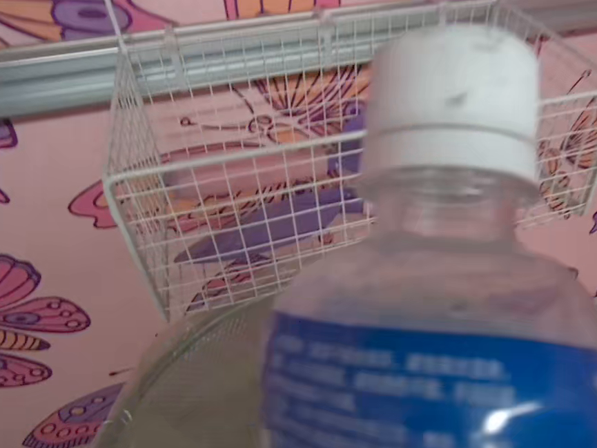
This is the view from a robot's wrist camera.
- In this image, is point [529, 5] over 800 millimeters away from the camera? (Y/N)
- N
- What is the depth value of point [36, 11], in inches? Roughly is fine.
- approximately 13 inches
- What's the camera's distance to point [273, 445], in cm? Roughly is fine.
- approximately 8 centimeters
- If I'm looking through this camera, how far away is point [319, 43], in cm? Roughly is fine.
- approximately 35 centimeters
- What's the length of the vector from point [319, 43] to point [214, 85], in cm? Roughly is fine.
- approximately 8 centimeters
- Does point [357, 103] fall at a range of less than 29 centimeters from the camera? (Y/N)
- N
